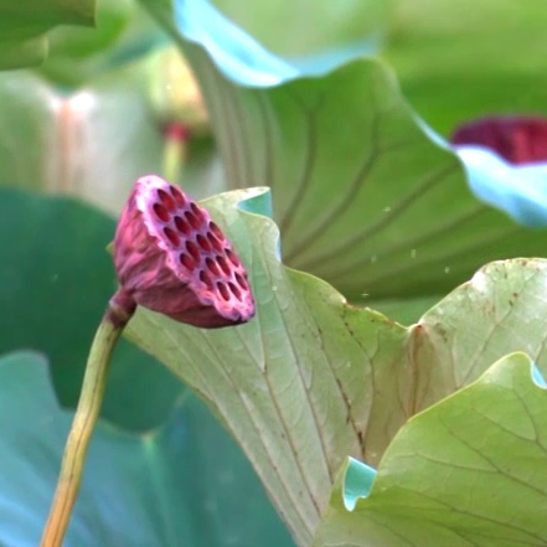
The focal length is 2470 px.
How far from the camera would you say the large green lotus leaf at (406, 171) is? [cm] 171.6 cm.
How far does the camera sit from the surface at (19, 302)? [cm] 191.5 cm.
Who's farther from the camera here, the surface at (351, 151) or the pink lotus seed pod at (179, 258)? The surface at (351, 151).
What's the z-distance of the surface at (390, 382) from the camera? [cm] 134.8 cm.
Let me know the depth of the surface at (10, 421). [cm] 164.4 cm.
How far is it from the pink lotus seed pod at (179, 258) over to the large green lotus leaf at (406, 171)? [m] 0.507 m.
